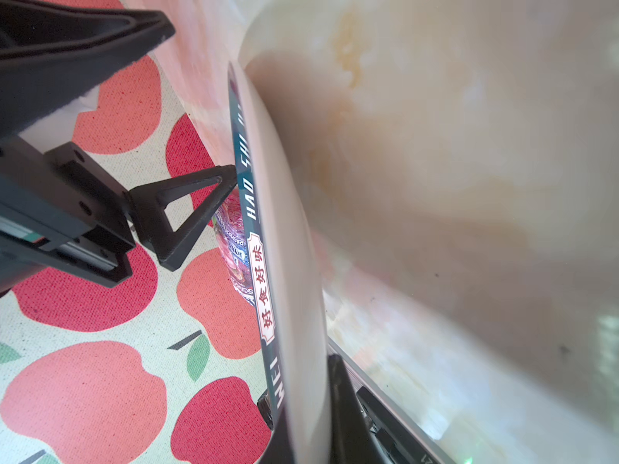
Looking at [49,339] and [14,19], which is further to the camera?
[49,339]

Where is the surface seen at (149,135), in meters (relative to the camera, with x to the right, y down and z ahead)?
(-0.201, -0.115, 0.332)

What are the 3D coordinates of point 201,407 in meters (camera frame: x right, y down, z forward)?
(-0.168, 0.256, 0.425)

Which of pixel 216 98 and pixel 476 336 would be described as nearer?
pixel 476 336

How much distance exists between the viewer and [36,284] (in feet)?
1.010

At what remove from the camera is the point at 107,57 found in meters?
0.097

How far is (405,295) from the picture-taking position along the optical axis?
100mm

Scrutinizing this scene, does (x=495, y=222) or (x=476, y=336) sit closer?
(x=495, y=222)

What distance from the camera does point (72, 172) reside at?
0.481 ft

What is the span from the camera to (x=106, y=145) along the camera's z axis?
0.315 meters

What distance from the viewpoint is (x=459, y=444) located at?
13.5 cm

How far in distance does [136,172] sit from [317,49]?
1.121ft

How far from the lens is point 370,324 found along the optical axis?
15.0 centimetres

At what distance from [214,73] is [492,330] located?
172 mm

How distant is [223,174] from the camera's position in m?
0.196

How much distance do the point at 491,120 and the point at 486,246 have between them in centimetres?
2.8

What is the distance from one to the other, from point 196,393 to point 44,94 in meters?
0.436
